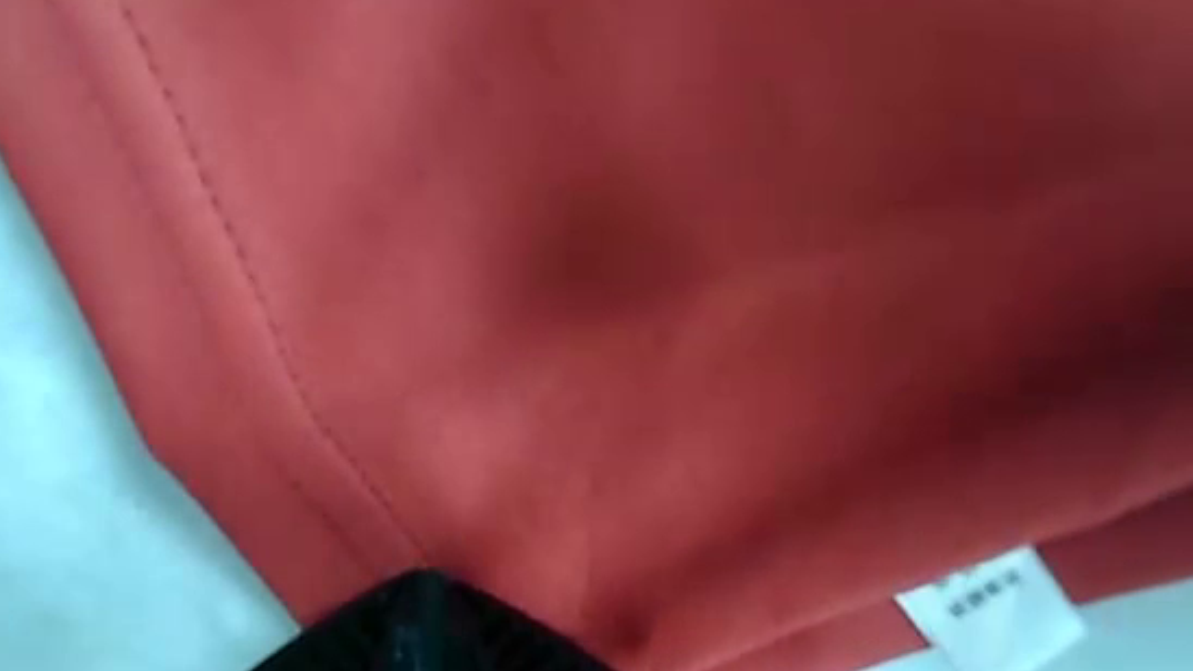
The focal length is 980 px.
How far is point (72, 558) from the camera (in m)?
0.127
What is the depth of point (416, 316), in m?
0.118
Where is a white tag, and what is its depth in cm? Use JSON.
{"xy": [995, 617], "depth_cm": 12.4}
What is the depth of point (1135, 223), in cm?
11.3
